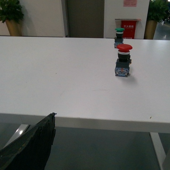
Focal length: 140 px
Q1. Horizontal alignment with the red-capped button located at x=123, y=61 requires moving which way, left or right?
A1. Right!

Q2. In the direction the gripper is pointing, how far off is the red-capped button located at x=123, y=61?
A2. The red-capped button located at x=123, y=61 is 263 mm ahead.

